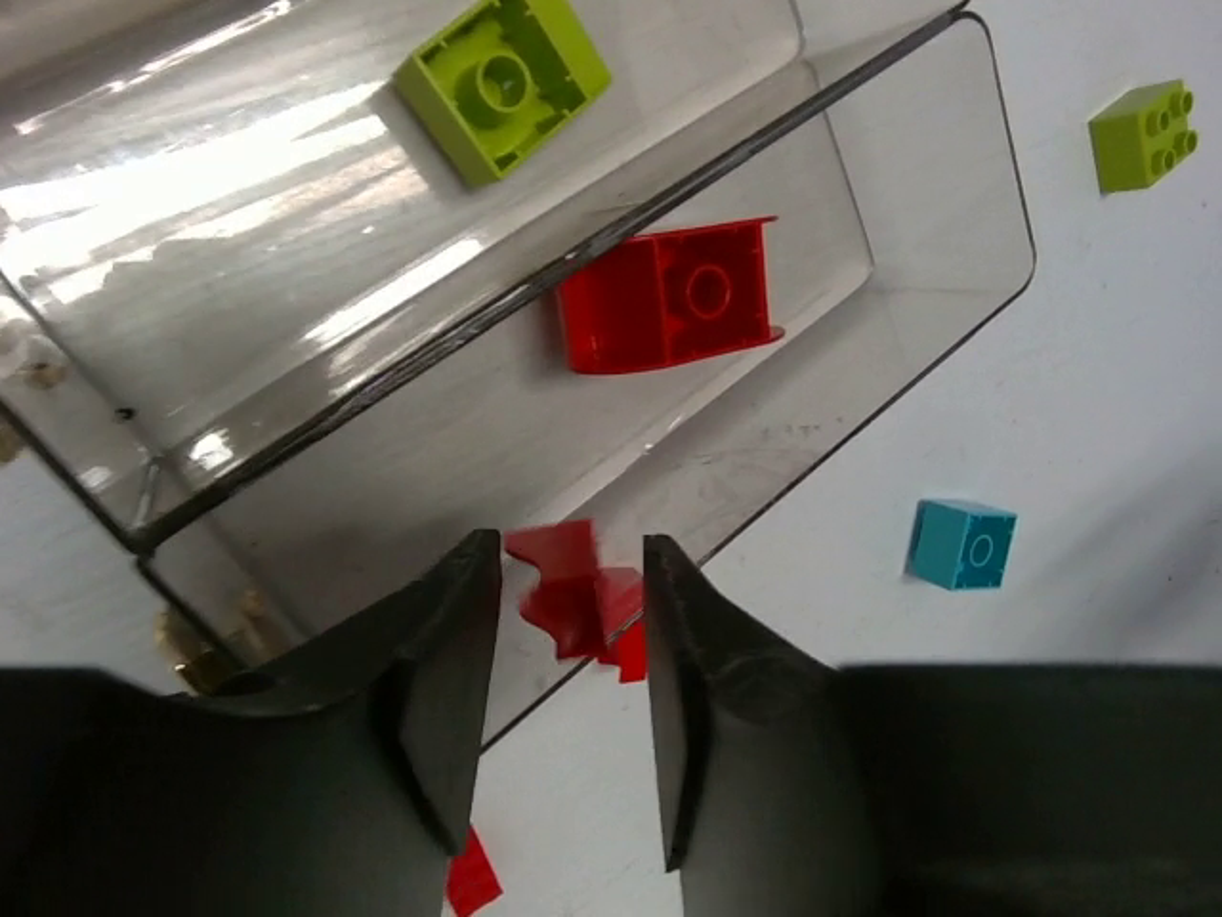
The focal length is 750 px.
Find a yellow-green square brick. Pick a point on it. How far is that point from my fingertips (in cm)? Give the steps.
Where the fingertips would meet: pixel (569, 550), depth ≈ 14.9 cm
Yellow-green square brick: pixel (1142, 134), depth ≈ 29.4 cm
Forward = object depth − fingertip depth = 29.4 − 14.9 = 14.5 cm
Right of the fingertips ≈ 22.2 cm
Down from the fingertips ≈ -14.8 cm
Straight-line distance = √(forward² + right² + down²) = √(14.5² + 22.2² + (-14.8)²) = 30.4 cm
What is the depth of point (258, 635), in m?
0.16
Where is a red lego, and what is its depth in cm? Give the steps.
Location: (676, 297)
Edge pixels: (564, 315), (766, 285)
Size in pixels = √((766 − 564)² + (315 − 285)²) = 204 px
Physical size ≈ 5.2 cm
Depth = focal length × physical size ÷ size in pixels = 750 × 5.2 ÷ 204 = 19.1 cm
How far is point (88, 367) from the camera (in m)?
0.17
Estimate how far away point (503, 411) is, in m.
0.21
